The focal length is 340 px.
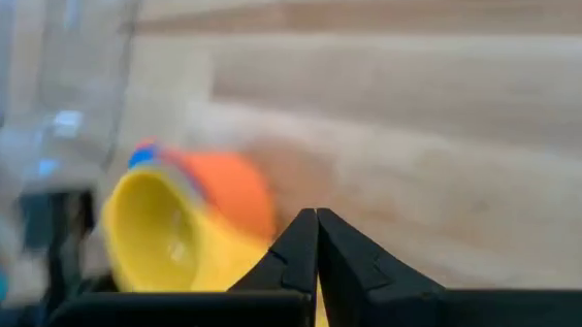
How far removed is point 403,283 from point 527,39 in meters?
0.122

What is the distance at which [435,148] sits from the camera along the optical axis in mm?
151

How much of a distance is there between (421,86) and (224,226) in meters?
0.109

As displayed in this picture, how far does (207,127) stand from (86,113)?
0.158m

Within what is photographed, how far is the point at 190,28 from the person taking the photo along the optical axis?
0.740ft

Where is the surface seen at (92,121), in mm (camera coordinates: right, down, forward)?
(-182, -39, 302)

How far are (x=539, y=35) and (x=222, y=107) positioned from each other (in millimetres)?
166

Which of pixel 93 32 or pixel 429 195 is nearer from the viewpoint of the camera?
pixel 429 195

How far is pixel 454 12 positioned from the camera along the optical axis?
14.3cm

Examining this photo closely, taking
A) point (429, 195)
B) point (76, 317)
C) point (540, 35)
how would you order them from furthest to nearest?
point (429, 195)
point (540, 35)
point (76, 317)

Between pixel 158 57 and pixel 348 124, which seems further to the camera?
pixel 158 57

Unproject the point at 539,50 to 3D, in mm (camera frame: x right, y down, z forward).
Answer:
(96, -44, 129)

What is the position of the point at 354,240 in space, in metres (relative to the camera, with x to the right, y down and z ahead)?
(0.015, 0.019, 0.080)

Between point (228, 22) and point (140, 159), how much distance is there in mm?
102

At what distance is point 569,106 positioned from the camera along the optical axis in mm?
126

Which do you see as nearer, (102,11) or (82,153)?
(102,11)

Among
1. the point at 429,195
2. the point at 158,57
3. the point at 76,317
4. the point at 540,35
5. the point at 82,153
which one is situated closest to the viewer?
the point at 76,317

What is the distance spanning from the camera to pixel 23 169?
1.286ft

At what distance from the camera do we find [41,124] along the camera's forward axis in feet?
1.167

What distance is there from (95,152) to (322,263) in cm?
28.8

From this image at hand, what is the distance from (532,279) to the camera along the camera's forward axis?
13.6cm

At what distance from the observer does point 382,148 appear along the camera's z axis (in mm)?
164

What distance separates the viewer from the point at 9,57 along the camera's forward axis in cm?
38.6
